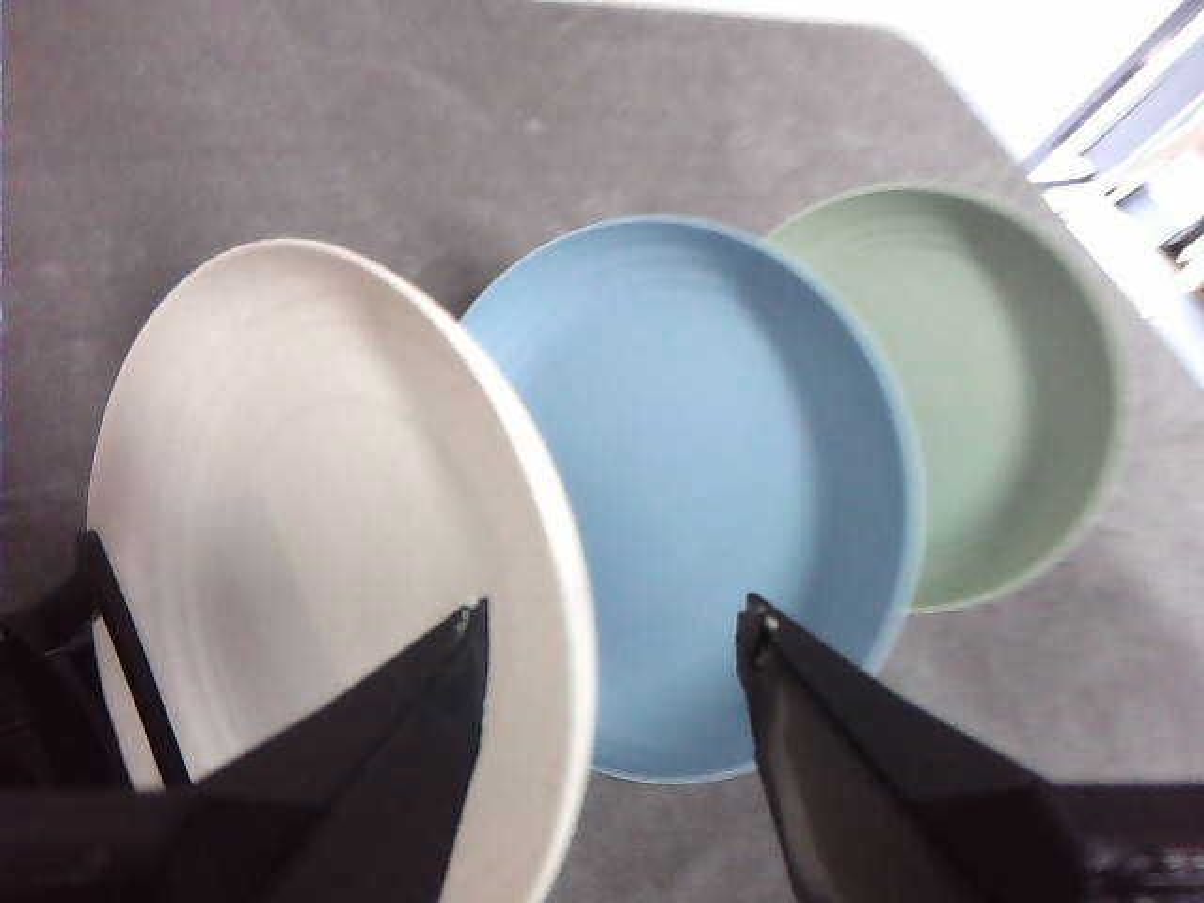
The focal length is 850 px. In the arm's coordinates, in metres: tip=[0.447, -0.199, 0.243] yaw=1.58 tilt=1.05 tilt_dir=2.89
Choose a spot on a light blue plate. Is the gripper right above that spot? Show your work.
Light blue plate: pixel (721, 422)
Spot straight below the gripper: (355, 888)
Error right in the image ≈ 0.085 m
Error up in the image ≈ 0.138 m
Image right, in the arm's axes = (cos(yaw), sin(yaw)) = (cos(1.58), sin(1.58)) = (-0.009, 1.000)
Image up, in the arm's axes = (-sin(yaw), cos(yaw)) = (-1.000, -0.009)
Move = error right × image right + error up × image up = 0.085 × (-0.009, 1.000) + 0.138 × (-1.000, -0.009) = (-0.139, 0.084) m
Goal = tip + move = (0.447, -0.199) + (-0.139, 0.084) = (0.308, -0.115) m
Distance to move = √((-0.139)² + 0.084²) = 0.162 m
Lined up (within 0.02 m)? 0.162 ≥ 0.02, so no
